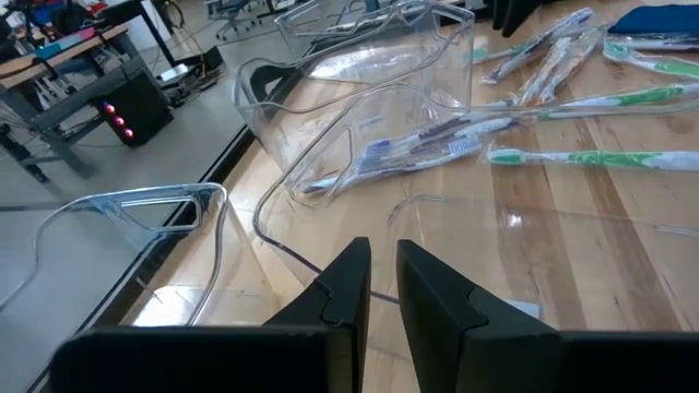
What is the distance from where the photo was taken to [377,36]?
2.014 ft

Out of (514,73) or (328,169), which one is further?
(514,73)

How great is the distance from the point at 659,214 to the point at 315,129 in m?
0.38

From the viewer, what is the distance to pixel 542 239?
0.26 metres

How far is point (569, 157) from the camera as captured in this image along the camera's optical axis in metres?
0.31

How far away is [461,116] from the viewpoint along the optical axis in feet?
1.28

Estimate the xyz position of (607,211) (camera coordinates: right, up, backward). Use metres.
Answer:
(0.189, -0.009, -0.258)

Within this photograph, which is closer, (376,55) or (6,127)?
(376,55)

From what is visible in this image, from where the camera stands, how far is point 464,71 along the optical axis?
408 millimetres

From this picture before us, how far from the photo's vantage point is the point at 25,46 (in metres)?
2.81

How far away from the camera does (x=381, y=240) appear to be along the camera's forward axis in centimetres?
29.9

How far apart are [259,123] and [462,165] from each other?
215 millimetres

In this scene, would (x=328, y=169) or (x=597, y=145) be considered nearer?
(x=597, y=145)

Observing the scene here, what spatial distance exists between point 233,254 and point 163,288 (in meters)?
0.07

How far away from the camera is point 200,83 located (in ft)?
13.98

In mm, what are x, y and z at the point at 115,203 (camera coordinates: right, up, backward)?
(-183, -3, -271)

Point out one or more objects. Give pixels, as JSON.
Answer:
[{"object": "clear bin", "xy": [360, 98]}]

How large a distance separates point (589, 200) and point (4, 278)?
307.9 centimetres
